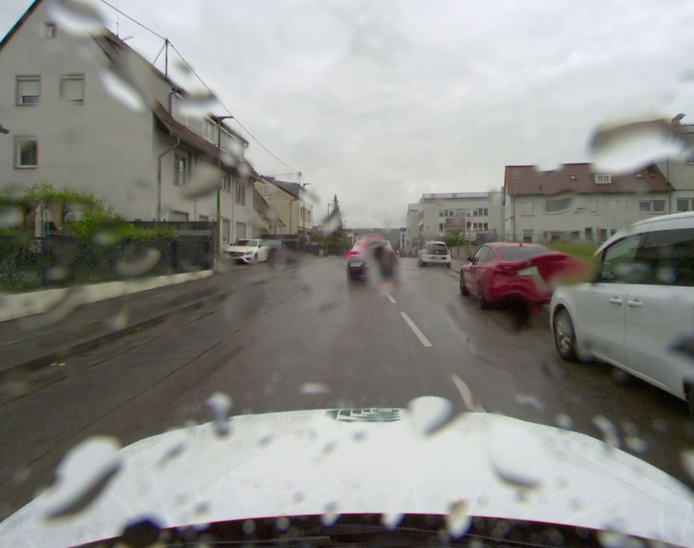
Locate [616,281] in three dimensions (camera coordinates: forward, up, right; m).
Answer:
(4.66, -0.07, 2.76)

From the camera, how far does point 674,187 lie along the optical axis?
45634 millimetres

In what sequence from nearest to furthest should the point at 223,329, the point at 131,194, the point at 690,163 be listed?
the point at 223,329 < the point at 131,194 < the point at 690,163

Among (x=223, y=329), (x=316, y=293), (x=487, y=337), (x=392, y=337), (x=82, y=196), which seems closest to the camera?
(x=392, y=337)

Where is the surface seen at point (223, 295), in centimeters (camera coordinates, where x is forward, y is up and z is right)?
(1263, -55, -338)

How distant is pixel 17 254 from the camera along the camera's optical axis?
8.46 meters

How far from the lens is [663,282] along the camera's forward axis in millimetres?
3888

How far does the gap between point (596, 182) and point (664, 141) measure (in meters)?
8.60

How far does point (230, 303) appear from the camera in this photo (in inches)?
458

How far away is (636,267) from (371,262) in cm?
1226

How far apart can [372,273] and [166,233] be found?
7.59 metres

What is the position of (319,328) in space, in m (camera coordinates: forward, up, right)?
(7.89, -0.89, -0.47)

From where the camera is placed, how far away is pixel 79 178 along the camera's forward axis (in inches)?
798

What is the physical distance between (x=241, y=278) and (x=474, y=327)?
11240 millimetres

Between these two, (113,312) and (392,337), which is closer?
(392,337)

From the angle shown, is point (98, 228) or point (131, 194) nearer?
point (98, 228)

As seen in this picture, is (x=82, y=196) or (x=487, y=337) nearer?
(x=487, y=337)

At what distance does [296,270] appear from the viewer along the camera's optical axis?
23.1m

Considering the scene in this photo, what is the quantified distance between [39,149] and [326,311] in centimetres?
1814

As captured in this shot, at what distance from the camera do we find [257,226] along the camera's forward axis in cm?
4384

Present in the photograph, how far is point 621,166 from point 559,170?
6.55m

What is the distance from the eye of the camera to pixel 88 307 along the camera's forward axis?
9.97m

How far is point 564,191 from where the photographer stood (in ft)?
159
